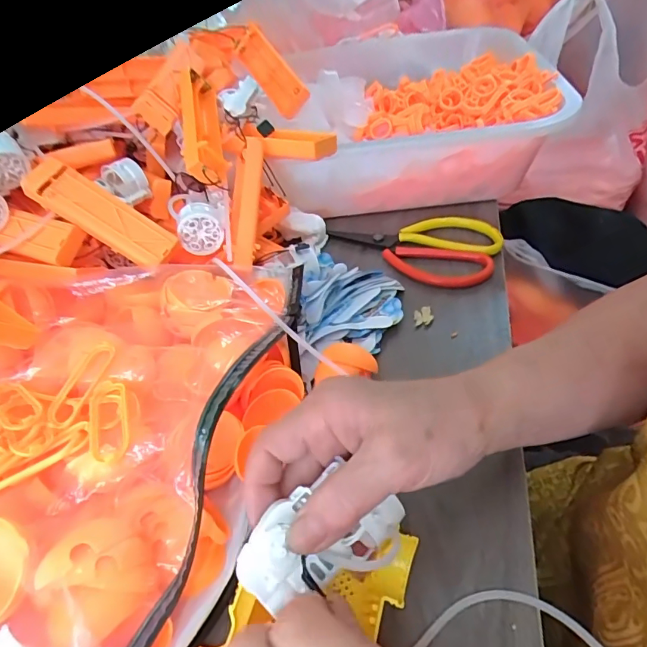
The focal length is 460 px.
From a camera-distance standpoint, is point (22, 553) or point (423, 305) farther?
point (423, 305)

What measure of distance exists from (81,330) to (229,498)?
0.498ft

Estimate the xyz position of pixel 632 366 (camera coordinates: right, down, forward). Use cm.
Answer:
(15.9, 2.2, 23.9)

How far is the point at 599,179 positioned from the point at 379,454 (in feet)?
2.39

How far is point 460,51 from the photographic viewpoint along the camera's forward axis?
0.55 meters

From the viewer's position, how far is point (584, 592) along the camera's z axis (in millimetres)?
246

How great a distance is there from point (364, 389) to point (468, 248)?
0.808 ft

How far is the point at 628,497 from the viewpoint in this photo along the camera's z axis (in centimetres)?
19.7

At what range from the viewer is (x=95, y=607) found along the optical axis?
192 mm

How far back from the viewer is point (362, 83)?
1.571ft

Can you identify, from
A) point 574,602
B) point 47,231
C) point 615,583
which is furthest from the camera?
point 47,231

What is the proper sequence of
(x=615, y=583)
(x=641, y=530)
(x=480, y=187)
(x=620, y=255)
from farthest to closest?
(x=620, y=255)
(x=480, y=187)
(x=615, y=583)
(x=641, y=530)

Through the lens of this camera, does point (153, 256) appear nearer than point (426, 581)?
No

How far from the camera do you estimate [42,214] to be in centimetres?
33.5

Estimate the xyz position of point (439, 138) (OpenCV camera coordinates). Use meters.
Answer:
(0.097, -0.153, 0.384)

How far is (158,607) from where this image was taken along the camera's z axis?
7.89 inches

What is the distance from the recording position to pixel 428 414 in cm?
19.3

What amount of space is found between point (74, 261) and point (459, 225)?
325 mm

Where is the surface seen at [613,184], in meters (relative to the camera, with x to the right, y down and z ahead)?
(0.455, -0.217, 0.726)

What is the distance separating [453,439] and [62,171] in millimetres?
314

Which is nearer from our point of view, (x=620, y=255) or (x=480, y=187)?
(x=480, y=187)

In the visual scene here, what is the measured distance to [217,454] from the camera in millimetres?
268

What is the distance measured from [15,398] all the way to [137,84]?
298mm
